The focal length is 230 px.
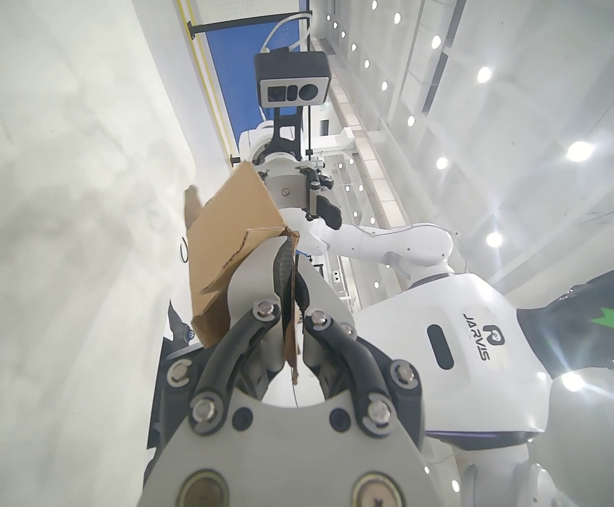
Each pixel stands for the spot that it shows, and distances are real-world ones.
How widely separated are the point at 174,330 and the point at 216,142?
2561 millimetres

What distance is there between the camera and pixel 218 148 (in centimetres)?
281.3

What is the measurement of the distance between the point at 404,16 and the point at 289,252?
6472 millimetres

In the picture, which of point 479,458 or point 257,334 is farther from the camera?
point 479,458

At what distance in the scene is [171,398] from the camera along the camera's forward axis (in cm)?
6.5

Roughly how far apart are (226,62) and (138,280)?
9.624ft

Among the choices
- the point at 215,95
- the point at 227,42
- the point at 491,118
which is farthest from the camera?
the point at 491,118

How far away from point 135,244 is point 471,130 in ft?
16.085

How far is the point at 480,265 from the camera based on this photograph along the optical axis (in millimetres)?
3862

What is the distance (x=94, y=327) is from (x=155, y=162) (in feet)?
0.928

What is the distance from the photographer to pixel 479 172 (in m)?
3.557

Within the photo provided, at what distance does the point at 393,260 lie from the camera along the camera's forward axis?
55.2cm

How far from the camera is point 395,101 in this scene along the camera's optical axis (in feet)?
16.123

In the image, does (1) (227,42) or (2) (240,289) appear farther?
(1) (227,42)

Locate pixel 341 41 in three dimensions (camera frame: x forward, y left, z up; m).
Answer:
(6.033, -1.332, 6.005)

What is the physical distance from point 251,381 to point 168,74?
2.378 meters

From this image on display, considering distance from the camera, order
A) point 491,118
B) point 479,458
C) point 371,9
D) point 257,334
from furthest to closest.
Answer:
point 371,9, point 491,118, point 479,458, point 257,334

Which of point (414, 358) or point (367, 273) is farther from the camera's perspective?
point (367, 273)

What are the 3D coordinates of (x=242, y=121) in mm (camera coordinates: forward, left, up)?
(2867, 639, 1727)

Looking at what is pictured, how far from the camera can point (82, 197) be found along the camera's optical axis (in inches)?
9.18

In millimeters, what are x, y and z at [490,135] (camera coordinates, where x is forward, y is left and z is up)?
(3234, -2962, 1838)

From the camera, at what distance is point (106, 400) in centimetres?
23.5

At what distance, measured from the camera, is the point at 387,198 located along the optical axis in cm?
538.7
